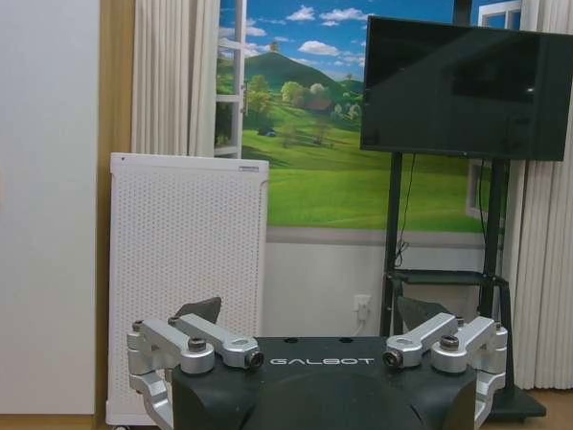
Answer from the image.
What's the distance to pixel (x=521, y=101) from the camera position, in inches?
Around 65.5 in.

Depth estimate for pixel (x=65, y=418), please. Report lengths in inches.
56.6 in from the camera.

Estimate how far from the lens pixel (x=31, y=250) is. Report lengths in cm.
Roughly 137.0 cm from the viewpoint.

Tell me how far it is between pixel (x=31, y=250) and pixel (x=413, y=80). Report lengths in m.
About 1.654 m.

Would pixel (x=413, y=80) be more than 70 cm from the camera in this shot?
yes

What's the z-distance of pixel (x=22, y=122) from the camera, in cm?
Maybe 134.2 cm.

